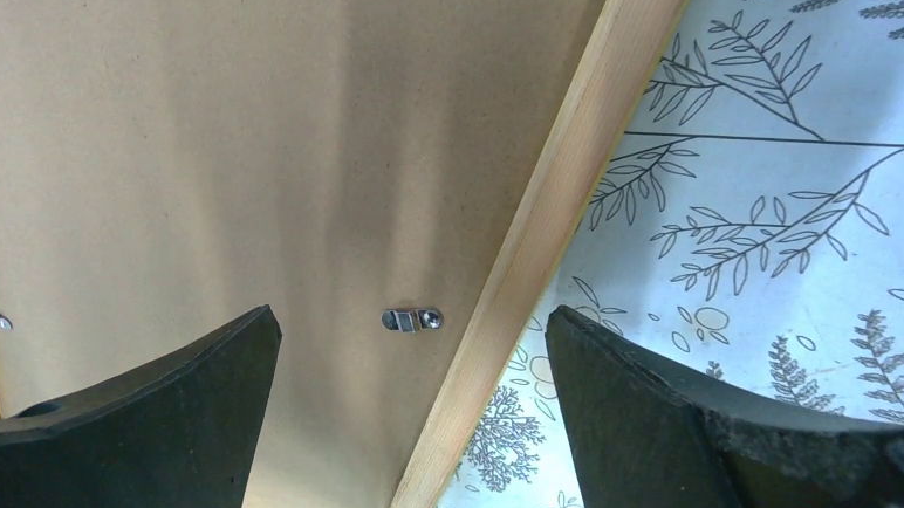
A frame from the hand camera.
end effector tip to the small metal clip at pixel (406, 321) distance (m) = 0.036
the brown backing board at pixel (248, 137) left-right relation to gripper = left
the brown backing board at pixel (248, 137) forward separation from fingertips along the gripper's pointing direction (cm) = 7.6
